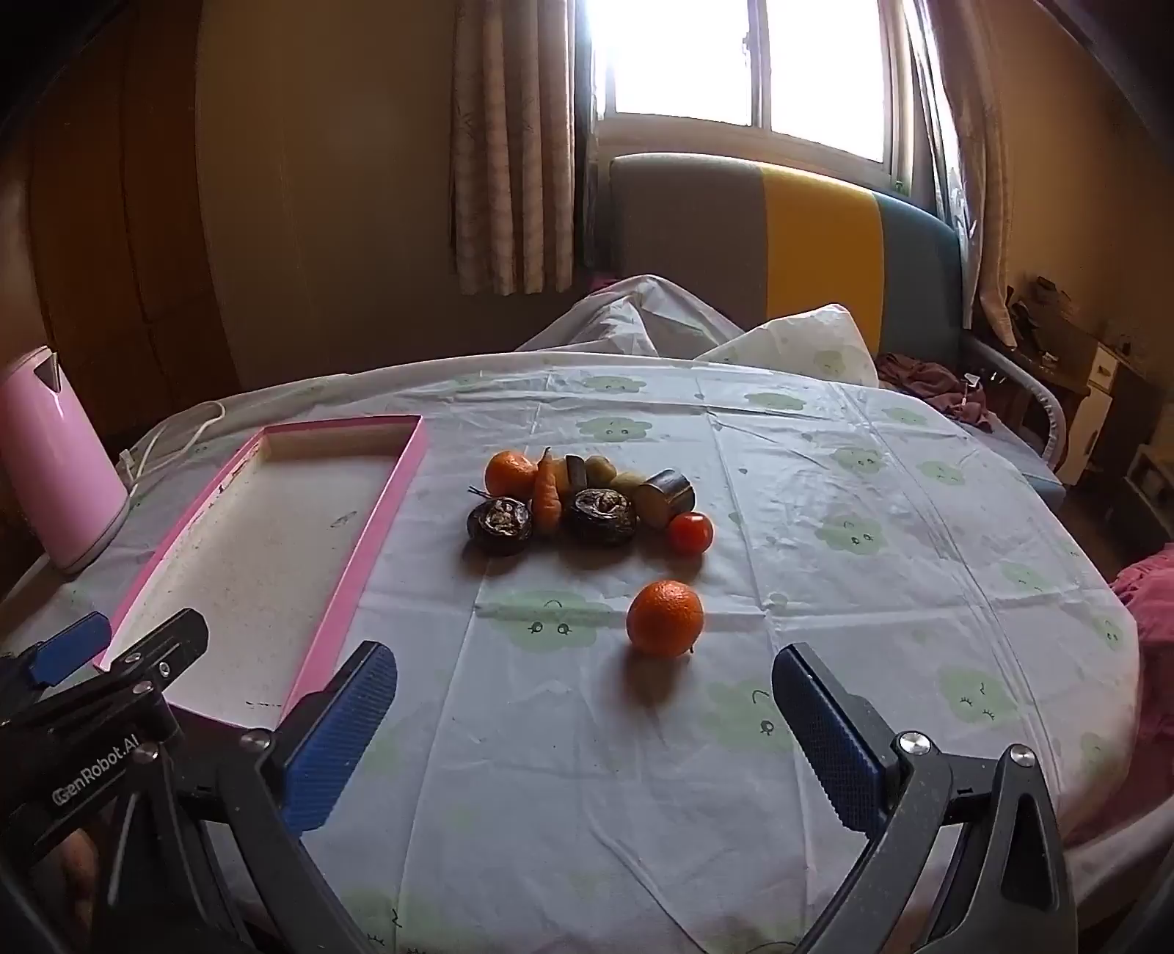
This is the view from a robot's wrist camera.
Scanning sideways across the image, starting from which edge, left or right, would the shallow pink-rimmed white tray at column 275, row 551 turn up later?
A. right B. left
A

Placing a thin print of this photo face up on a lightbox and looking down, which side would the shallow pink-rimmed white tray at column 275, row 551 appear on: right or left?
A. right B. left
B

